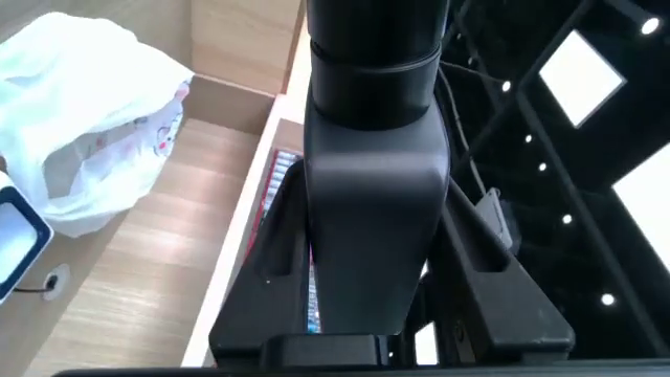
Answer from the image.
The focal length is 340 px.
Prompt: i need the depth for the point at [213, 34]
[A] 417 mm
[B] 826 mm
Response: B

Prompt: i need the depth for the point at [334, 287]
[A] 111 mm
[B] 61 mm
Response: A

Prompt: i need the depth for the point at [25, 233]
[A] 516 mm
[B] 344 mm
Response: B

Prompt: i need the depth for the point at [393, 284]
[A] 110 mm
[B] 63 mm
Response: A

